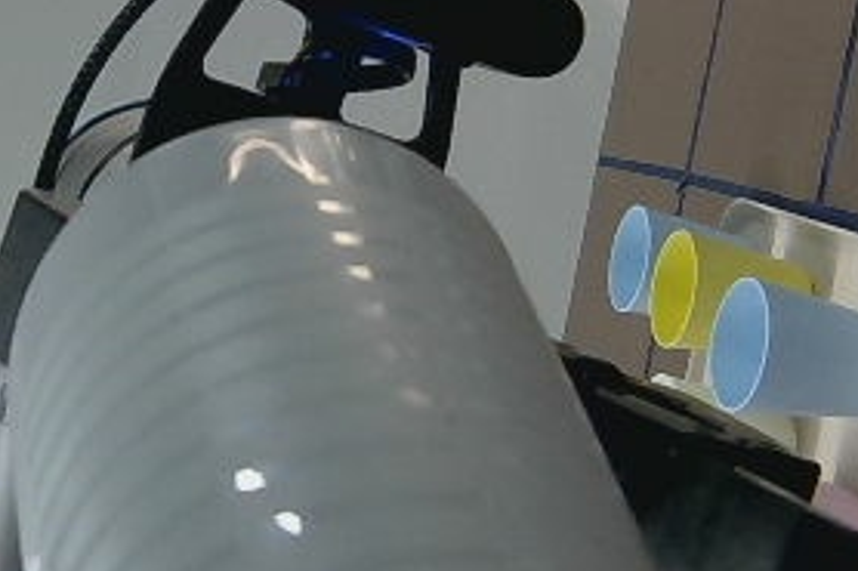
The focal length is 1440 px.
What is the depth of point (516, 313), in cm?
15.6
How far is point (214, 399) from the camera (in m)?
0.132
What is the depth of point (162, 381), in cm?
13.8
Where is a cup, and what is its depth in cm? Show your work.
Position in the image: (785, 353)
Edge pixels: (802, 411), (811, 297)
Size in the image = √((811 - 802)² + (411 - 297)²) = 114 px
Physical size ≈ 6.3 cm
Depth = focal length · physical size / size in the image = 1440 · 6.3 / 114 = 79.6 cm
